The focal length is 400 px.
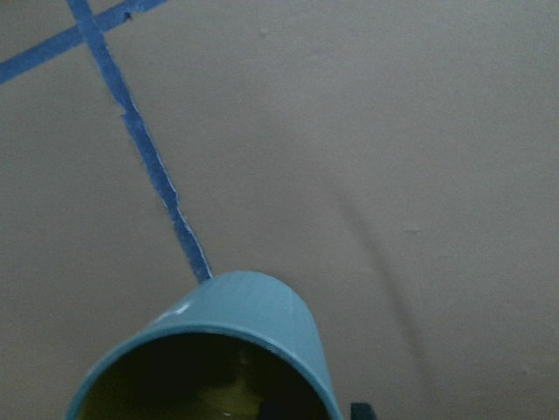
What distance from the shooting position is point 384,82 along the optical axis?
205mm

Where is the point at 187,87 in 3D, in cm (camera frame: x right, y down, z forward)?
(-4.8, -6.2, 20.7)

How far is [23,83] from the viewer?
0.687ft

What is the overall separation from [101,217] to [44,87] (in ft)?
0.242

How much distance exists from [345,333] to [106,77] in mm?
181

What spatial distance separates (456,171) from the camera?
0.674 feet

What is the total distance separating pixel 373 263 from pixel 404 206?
3.3 centimetres

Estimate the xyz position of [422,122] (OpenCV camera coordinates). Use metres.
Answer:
(0.072, -0.043, 0.205)

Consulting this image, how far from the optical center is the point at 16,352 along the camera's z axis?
0.213m

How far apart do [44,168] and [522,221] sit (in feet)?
0.813

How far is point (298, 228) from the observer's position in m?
0.208

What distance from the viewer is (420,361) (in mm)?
207

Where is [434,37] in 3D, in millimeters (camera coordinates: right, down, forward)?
(78, -86, 204)

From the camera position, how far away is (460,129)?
20.5 centimetres

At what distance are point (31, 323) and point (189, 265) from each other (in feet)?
0.296

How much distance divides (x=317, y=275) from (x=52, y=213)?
14.1cm

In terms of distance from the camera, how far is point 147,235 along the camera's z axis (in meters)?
0.210

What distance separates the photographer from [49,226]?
0.211 metres
